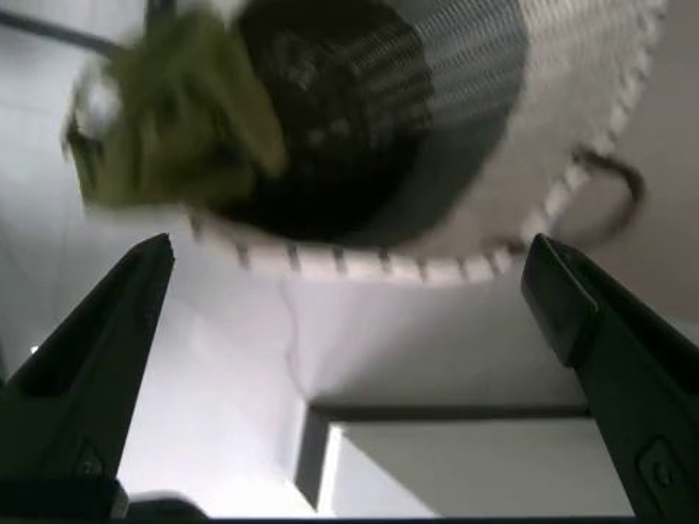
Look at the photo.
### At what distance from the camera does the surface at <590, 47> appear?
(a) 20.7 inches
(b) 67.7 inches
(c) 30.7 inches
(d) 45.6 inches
a

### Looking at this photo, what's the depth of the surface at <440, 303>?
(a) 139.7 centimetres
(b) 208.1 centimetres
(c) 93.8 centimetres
c

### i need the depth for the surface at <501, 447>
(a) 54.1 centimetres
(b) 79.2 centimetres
b

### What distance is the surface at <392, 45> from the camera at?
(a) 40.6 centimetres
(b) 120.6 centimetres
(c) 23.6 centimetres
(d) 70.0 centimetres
d

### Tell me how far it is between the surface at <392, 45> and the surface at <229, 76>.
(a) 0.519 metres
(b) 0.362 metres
a

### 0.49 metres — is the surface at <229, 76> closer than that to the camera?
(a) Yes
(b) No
a

